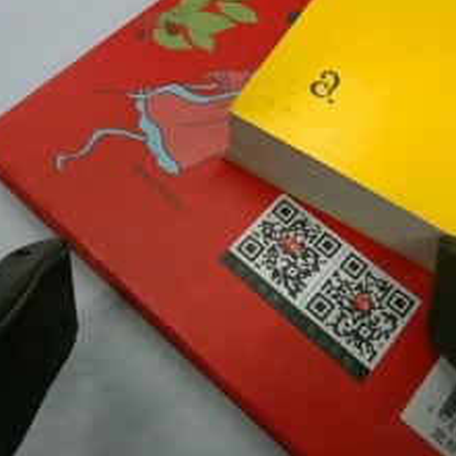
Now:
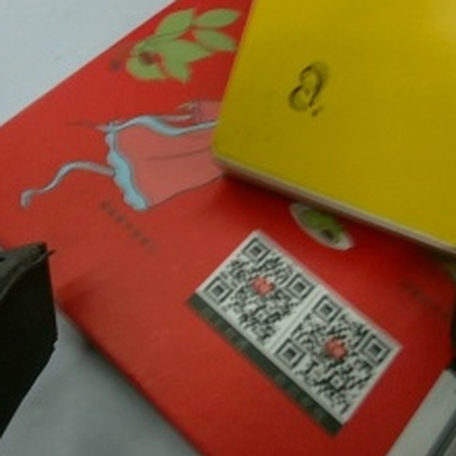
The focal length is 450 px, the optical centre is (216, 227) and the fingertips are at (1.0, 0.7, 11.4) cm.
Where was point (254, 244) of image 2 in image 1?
[283, 205]
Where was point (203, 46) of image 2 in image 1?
[226, 17]
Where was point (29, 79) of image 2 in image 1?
[54, 49]
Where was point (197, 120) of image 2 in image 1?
[223, 89]
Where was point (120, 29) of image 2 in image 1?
[141, 1]
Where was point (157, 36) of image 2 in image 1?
[182, 7]
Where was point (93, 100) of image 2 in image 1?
[122, 68]
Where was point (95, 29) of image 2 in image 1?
[117, 1]
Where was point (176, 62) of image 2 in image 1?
[201, 33]
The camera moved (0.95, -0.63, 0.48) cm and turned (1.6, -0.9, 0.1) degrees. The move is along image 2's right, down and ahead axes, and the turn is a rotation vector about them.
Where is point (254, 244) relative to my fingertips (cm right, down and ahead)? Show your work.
Match in image 1: (283, 205)
Lens distortion: small
Without the rotation = (283, 205) rotated by (-1.6, 0.9, -0.1) degrees = (290, 217)
Parallax in x = 290 - 254 = 36 px
Pixels from centre = 290 - 216 = 74 px
Depth = (focal length × move right - pixels from centre × move ahead) / parallax = (450 × 0.95 - 74 × 0.48) / 36 = (427.5 - 35.52) / 36 = 391.98 / 36 = 10.9 cm
Right of the camera = (x - centre x) × depth / focal length = (254 - 216) × 10.9 / 450 = 0.9 cm
Down from the camera = (y - centre y) × depth / focal length = (244 - 227) × 10.9 / 450 = 0.4 cm
Offset = (right, down, depth) - fingertips = (0.9, 0.4, 10.9) - (1.0, 0.7, 11.4) = (-0.1, -0.3, -0.5) cm
Between the fingers? yes
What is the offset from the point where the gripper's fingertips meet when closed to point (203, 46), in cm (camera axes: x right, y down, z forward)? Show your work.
Match in image 1: (226, 17)
Lens distortion: small
Without the rotation = (226, 17) rotated by (-1.6, 0.9, -0.1) degrees = (233, 32)
Parallax in x = 233 - 203 = 30 px
Pixels from centre = 233 - 216 = 17 px
Depth = (focal length × move right - pixels from centre × move ahead) / parallax = (450 × 0.95 - 17 × 0.48) / 30 = (427.5 - 8.16) / 30 = 419.34 / 30 = 14.0 cm
Right of the camera = (x - centre x) × depth / focal length = (203 - 216) × 14.0 / 450 = -0.4 cm
Down from the camera = (y - centre y) × depth / focal length = (46 - 227) × 14.0 / 450 = -5.6 cm
Offset = (right, down, depth) - fingertips = (-0.4, -5.6, 14.0) - (1.0, 0.7, 11.4) = (-1.4, -6.3, 2.6) cm
Between the fingers? no
